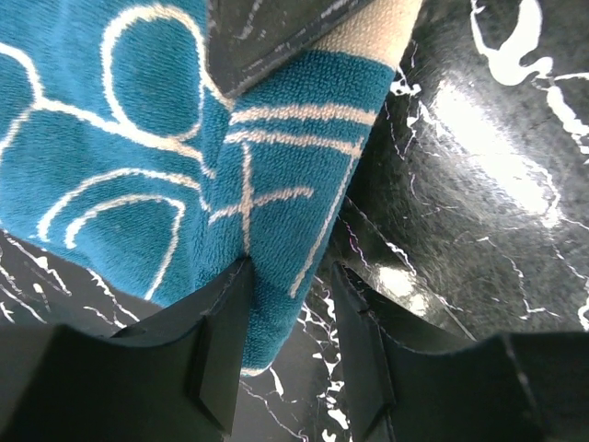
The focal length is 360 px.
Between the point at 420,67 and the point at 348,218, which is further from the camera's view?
the point at 348,218

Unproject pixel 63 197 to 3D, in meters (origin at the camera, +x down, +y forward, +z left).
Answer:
(-0.011, 0.142, 0.093)

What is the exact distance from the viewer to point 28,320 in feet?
0.748

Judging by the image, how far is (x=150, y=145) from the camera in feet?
0.443

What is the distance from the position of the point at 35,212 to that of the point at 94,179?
0.028 m

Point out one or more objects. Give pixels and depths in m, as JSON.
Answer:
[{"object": "teal towel", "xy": [137, 166], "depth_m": 0.140}]

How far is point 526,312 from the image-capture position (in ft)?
0.491

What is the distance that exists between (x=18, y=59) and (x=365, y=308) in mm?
155

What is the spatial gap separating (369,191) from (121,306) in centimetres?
15.4

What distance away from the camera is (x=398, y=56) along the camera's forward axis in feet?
0.365

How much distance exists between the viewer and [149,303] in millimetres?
198

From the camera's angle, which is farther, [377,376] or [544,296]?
[544,296]

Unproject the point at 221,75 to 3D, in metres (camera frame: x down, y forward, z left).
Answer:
(-0.046, 0.111, 0.023)

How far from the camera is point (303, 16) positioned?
0.092 meters

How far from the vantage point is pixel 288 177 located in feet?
0.398

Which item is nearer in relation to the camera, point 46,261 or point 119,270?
point 119,270

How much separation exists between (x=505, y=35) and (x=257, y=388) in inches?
7.83

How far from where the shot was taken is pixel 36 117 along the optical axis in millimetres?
138
